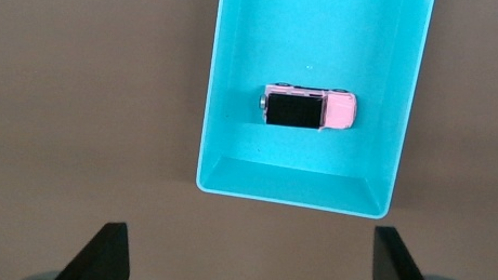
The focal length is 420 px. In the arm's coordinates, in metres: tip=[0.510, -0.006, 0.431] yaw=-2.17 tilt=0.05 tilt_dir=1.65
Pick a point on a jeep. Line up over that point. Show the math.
Jeep: pixel (309, 109)
Spot straight below the gripper: (282, 80)
Gap right in the image: about 0.034 m
Gap up in the image: about -0.032 m
Image right, in the arm's axes = (cos(yaw), sin(yaw)) = (cos(-2.17), sin(-2.17)) = (-0.564, -0.826)
Image up, in the arm's axes = (-sin(yaw), cos(yaw)) = (0.826, -0.564)
Move = gap right * image right + gap up * image up = 0.034 * (-0.564, -0.826) + (-0.032) * (0.826, -0.564) = (-0.046, -0.010) m
New position = tip + move = (0.510, -0.006) + (-0.046, -0.010) = (0.464, -0.016) m
Distance to move = sqrt((-0.046)^2 + (-0.010)^2) = 0.047 m
Already lined up (within 0.02 m)? 0.047 >= 0.02, so no
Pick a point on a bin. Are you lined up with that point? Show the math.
Bin: pixel (216, 69)
Spot straight below the gripper: (282, 80)
Gap right in the image: about -0.077 m
Gap up in the image: about 0.025 m
Image right, in the arm's axes = (cos(yaw), sin(yaw)) = (cos(-2.17), sin(-2.17)) = (-0.564, -0.826)
Image up, in the arm's axes = (-sin(yaw), cos(yaw)) = (0.826, -0.564)
Move = gap right * image right + gap up * image up = -0.077 * (-0.564, -0.826) + 0.025 * (0.826, -0.564) = (0.064, 0.050) m
New position = tip + move = (0.510, -0.006) + (0.064, 0.050) = (0.574, 0.044) m
Distance to move = sqrt(0.064^2 + 0.050^2) = 0.081 m
Lined up (within 0.02 m)? 0.081 >= 0.02, so no
